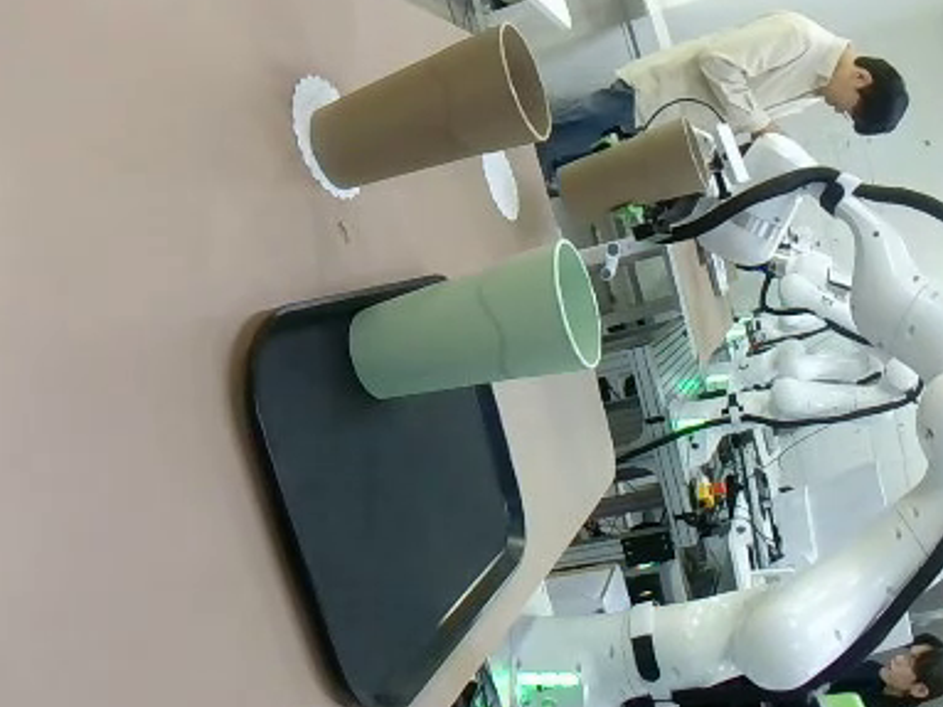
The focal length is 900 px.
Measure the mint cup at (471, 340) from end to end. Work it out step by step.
Actual size ≈ 17.0 cm
Endpoints: (361, 379), (593, 297)
Size in the image = sqrt((593 - 361)^2 + (379 - 297)^2) = 246 px
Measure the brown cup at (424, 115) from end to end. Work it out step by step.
Actual size ≈ 16.9 cm
Endpoints: (317, 151), (541, 76)
Size in the image = sqrt((541 - 317)^2 + (151 - 76)^2) = 236 px
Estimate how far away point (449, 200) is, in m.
0.84
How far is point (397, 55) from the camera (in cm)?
78.3
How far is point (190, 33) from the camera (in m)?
0.49
